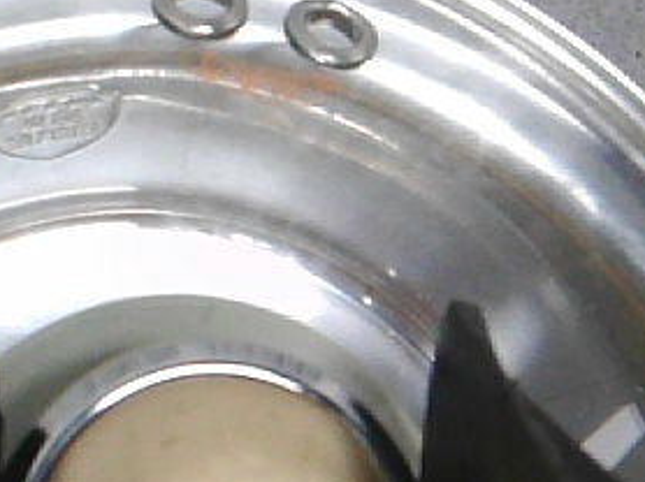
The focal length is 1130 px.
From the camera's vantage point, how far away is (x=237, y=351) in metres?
0.114

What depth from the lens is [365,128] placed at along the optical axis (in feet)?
0.717

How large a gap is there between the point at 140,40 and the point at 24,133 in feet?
0.096

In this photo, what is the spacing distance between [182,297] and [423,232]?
53 mm

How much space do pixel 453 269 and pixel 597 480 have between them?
0.138 meters

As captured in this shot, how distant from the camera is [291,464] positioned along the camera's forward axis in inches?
4.34

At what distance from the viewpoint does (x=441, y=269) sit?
233mm

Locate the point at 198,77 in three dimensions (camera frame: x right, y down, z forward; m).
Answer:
(-0.023, -0.031, 0.212)

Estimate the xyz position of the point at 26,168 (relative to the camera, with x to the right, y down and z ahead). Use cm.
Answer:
(-5.8, -1.4, 21.9)

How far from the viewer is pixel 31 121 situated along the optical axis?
0.693 feet

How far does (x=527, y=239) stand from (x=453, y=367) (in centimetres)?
10.8

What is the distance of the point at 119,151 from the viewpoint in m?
0.223

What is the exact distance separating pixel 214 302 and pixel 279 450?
5.29 inches

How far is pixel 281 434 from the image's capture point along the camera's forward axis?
111mm

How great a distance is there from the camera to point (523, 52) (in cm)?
21.3

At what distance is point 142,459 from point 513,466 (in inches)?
1.35

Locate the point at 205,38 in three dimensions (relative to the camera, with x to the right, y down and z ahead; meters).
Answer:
(-0.022, -0.037, 0.208)

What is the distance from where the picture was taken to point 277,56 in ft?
0.690
